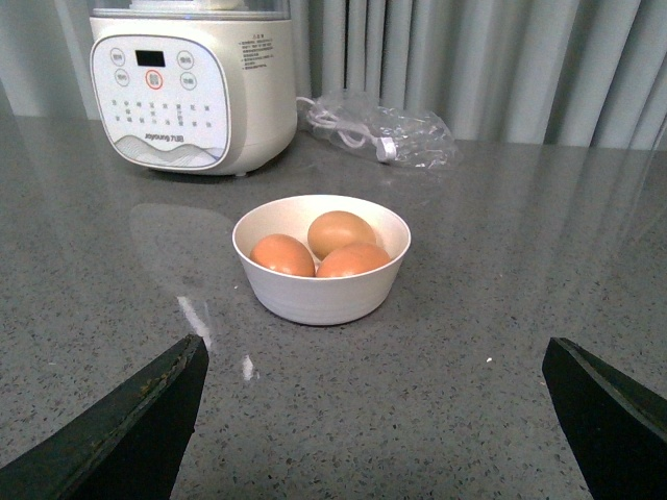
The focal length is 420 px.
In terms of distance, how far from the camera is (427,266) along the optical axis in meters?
0.335

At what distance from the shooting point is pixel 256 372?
0.770 feet

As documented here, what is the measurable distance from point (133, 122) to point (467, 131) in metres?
0.499

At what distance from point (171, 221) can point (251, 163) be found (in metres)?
0.127

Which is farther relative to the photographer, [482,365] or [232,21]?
[232,21]

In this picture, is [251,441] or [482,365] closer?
[251,441]

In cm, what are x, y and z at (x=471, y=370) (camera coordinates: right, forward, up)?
(7.9, 23.9, -6.7)

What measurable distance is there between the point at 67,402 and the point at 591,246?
0.412 metres

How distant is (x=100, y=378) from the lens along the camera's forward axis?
0.228m

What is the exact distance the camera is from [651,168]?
1.865ft

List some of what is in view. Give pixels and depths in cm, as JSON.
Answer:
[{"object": "round white bowl", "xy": [320, 292], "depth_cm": 23.9}]

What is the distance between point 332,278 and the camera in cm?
23.2

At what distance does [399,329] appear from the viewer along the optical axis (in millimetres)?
268

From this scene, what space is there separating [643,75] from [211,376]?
2.335 ft

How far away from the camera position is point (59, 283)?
0.303m

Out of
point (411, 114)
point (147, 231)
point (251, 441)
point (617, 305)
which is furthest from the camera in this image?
point (411, 114)

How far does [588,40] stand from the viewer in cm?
59.9

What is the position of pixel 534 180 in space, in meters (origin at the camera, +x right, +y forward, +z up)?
(0.250, 0.516, 0.093)
